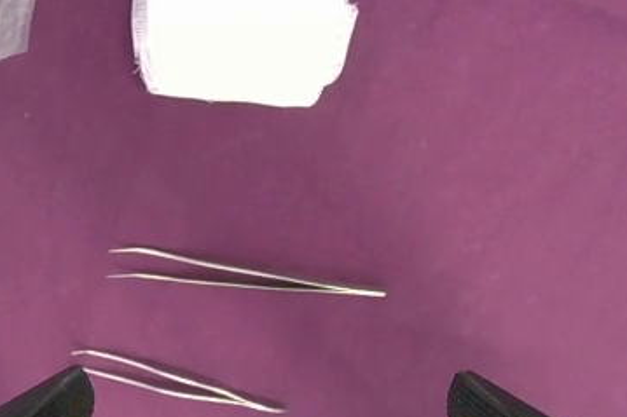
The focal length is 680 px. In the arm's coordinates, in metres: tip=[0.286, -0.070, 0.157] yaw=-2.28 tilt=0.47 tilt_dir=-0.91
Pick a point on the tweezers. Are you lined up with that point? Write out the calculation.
Tweezers: at (245, 274)
Going straight down, the gripper lands at: (236, 208)
Offset right in the image ≈ 0.003 m
Offset up in the image ≈ -0.030 m
Image right, in the arm's axes = (cos(yaw), sin(yaw)) = (cos(-2.28), sin(-2.28)) = (-0.651, -0.759)
Image up, in the arm's axes = (-sin(yaw), cos(yaw)) = (0.759, -0.651)
Move = offset right * image right + offset up * image up = 0.003 * (-0.651, -0.759) + (-0.030) * (0.759, -0.651) = (-0.025, 0.017) m
Target = tip + move = (0.286, -0.070) + (-0.025, 0.017) = (0.261, -0.053) m
Distance to move = sqrt((-0.025)^2 + 0.017^2) = 0.030 m
Lined up (within 0.02 m)? 0.030 >= 0.02, so no
